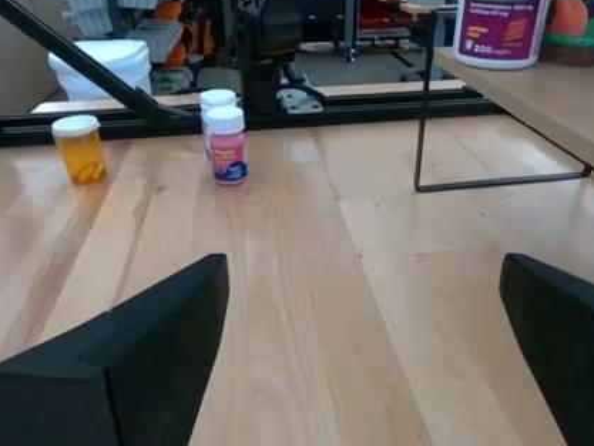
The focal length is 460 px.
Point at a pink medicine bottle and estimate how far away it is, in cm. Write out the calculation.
Position in the image: (224, 118)
Opposite edges: (223, 107), (230, 185)
Apparent size = √((230 - 223)² + (185 - 107)²) = 78 px
Actual size ≈ 8.2 cm
Depth = focal length · actual size / apparent size = 460 · 8.2 / 78 = 48.4 cm
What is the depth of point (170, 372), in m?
0.07
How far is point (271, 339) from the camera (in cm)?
30.5
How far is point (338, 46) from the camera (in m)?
4.19
